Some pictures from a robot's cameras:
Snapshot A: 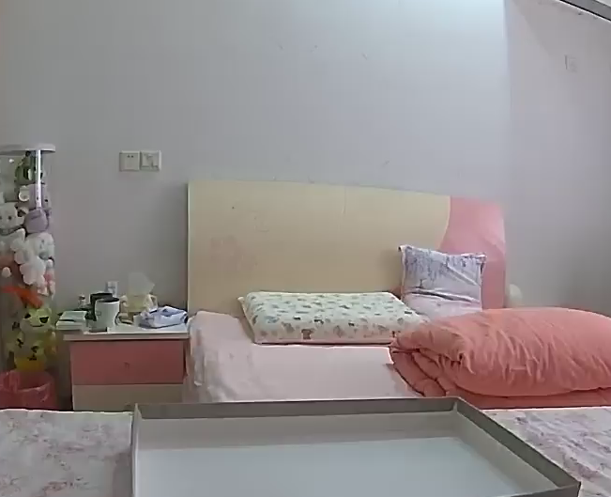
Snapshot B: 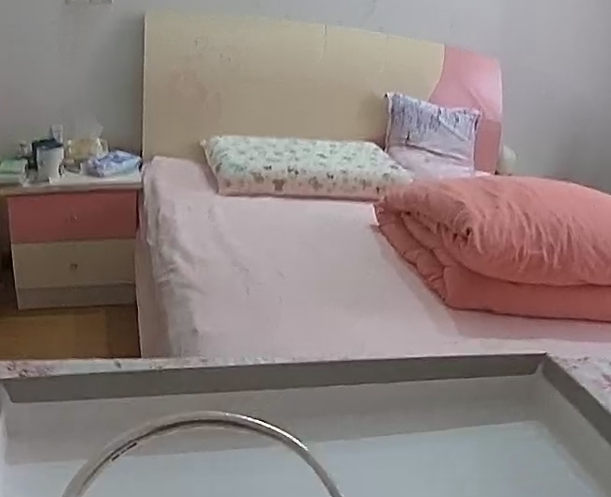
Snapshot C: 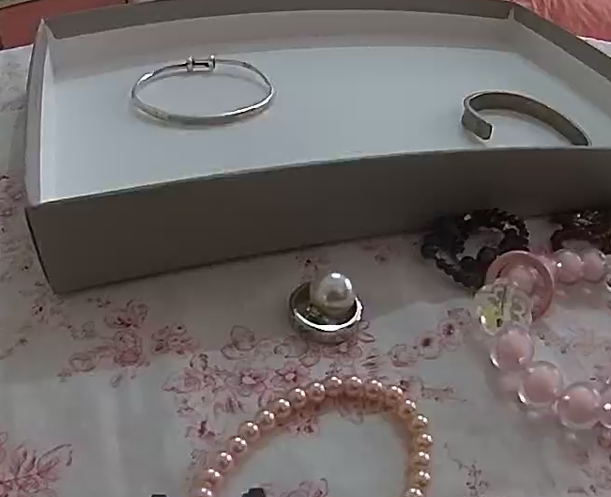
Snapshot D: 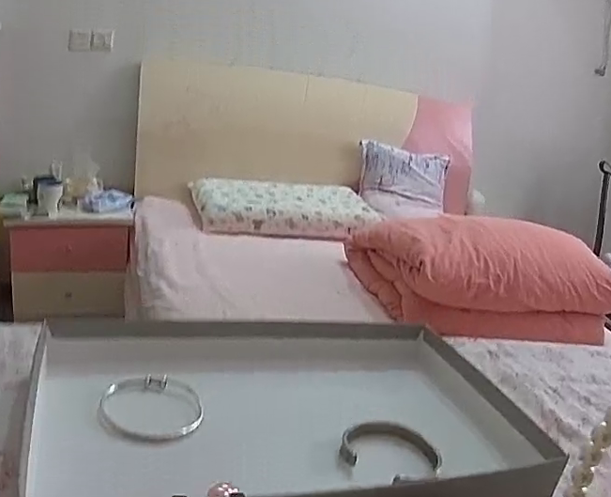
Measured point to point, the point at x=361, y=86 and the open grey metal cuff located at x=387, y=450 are 7 ft apart.
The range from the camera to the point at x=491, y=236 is 5 ft.
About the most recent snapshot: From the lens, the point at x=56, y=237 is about 6 ft away.
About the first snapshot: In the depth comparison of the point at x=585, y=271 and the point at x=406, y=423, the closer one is the point at x=406, y=423.
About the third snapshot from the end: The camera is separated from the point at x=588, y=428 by 1 ft.
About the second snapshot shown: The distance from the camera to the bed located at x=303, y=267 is 4 ft.
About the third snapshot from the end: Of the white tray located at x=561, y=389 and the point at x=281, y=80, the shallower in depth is the white tray located at x=561, y=389.
